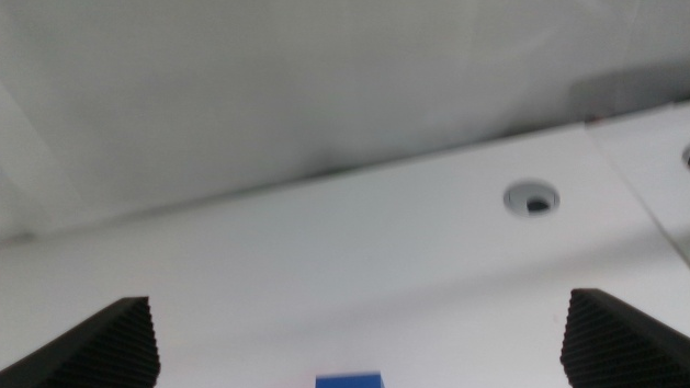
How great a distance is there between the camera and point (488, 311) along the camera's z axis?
0.455 meters

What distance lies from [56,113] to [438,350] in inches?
17.47

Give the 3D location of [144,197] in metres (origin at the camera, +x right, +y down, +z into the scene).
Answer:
(-0.246, 0.005, 0.607)

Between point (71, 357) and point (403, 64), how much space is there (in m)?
0.515

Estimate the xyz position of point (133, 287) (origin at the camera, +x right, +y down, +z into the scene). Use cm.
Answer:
(-23.5, 10.4, 54.8)

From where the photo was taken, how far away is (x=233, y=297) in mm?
515

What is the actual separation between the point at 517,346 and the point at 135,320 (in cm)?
38.7

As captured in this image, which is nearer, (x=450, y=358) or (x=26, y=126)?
(x=450, y=358)

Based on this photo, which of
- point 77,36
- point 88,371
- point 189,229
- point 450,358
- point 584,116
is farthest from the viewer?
point 584,116

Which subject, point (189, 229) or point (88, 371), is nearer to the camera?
point (88, 371)

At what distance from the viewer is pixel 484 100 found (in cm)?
62.0

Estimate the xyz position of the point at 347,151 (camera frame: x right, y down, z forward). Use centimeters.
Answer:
(0.3, -5.3, 62.6)

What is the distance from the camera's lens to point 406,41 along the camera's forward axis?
539mm

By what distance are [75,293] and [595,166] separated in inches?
23.92

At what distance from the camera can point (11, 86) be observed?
0.482 m

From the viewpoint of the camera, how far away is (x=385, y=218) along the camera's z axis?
0.557 meters

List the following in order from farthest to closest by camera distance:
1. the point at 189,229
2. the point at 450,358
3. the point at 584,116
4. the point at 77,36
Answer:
the point at 584,116, the point at 189,229, the point at 77,36, the point at 450,358

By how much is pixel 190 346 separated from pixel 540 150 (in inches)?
17.53

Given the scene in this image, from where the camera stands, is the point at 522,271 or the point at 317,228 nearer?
the point at 522,271

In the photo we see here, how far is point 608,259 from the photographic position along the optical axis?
0.472m

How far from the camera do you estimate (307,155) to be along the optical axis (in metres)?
0.616

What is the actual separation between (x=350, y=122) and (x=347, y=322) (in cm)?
24.4

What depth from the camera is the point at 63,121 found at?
516 millimetres
